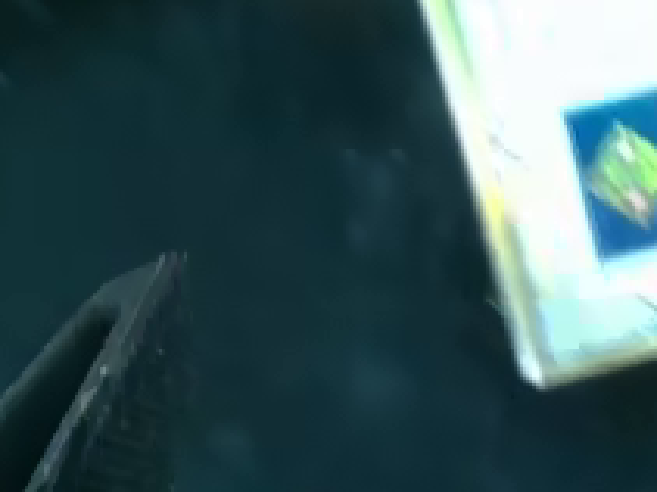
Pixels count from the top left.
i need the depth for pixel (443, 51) 19.0 cm
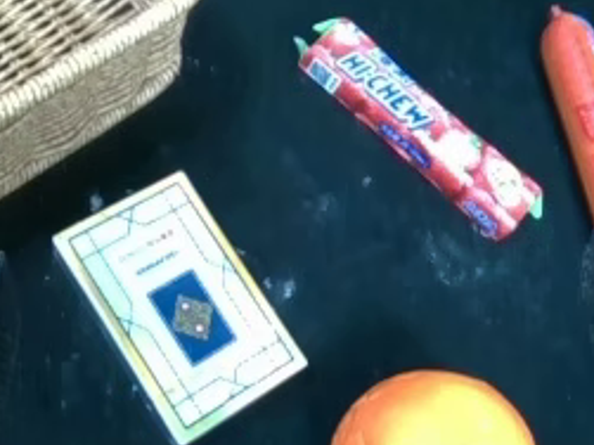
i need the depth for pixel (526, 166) 38.5 cm
